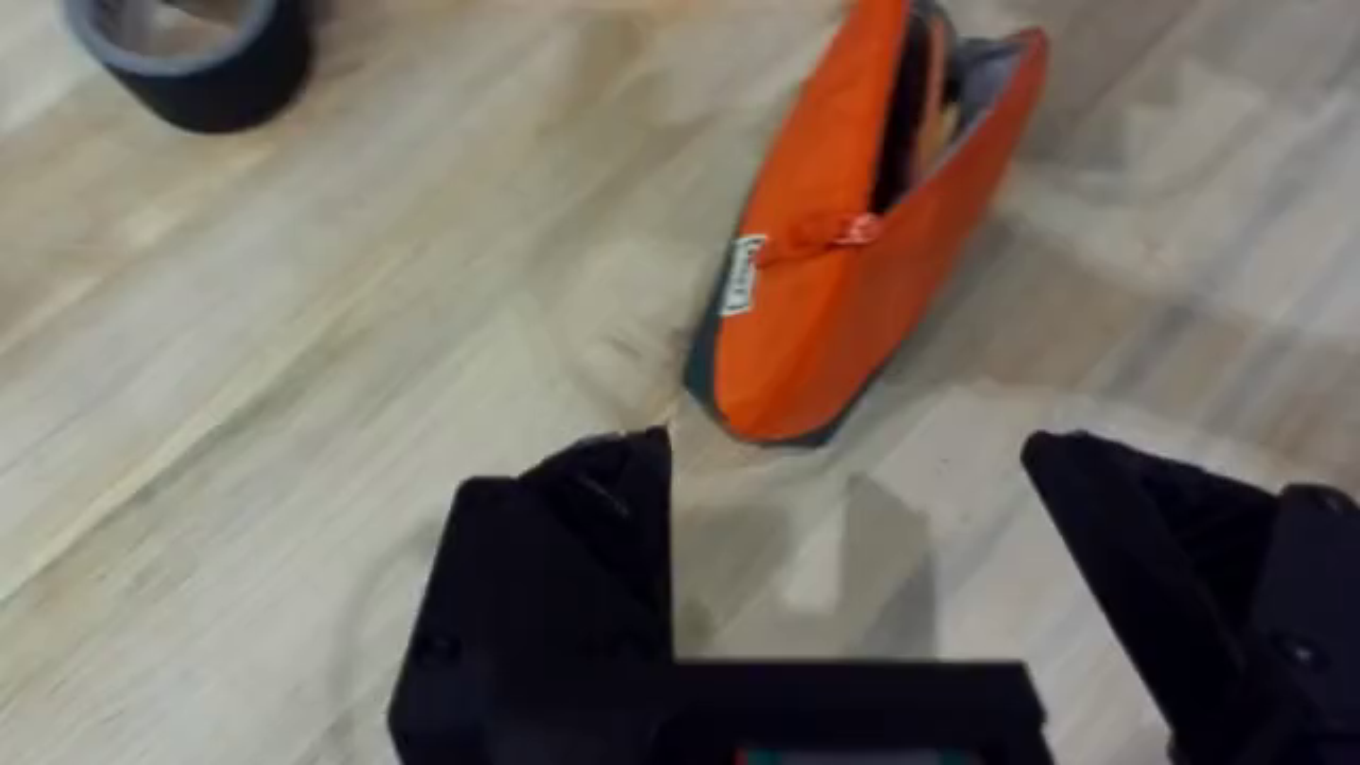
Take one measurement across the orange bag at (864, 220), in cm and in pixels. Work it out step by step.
Actual span ≈ 9.4 cm
Endpoints: (763, 170), (951, 264)
Apparent span = √((951 - 763)² + (264 - 170)²) = 210 px
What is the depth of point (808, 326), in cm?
29.7
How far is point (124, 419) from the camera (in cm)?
35.4
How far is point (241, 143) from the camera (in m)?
0.386
